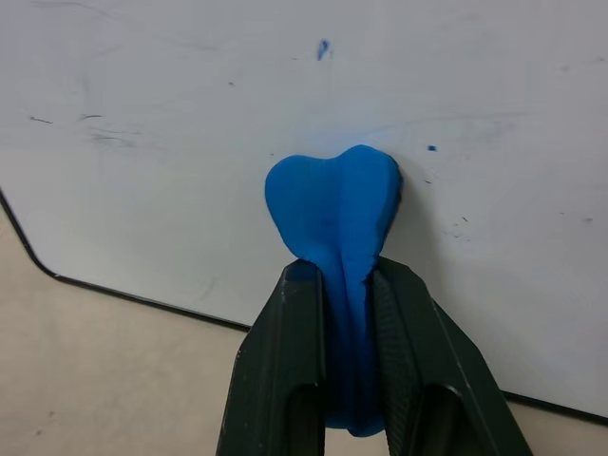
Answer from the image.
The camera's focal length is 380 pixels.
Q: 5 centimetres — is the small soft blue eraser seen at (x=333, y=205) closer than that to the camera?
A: no
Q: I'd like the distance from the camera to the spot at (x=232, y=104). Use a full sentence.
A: In this image, the depth of the spot at (x=232, y=104) is roughly 10 centimetres.
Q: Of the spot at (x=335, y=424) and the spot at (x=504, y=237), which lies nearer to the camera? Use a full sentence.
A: From the camera's viewpoint, the closer of the spot at (x=335, y=424) and the spot at (x=504, y=237) is the spot at (x=335, y=424).
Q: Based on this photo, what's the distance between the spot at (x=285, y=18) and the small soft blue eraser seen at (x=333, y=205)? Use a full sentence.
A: The vector from the spot at (x=285, y=18) to the small soft blue eraser seen at (x=333, y=205) has a length of 5 centimetres.
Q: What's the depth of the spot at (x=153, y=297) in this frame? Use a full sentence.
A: The camera sees the spot at (x=153, y=297) at a depth of 17 centimetres.
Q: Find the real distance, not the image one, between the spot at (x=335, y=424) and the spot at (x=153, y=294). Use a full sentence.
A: The distance of the spot at (x=335, y=424) from the spot at (x=153, y=294) is about 12 centimetres.
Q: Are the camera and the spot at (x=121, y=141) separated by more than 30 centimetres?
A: no
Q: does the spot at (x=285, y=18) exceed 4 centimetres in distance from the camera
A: yes
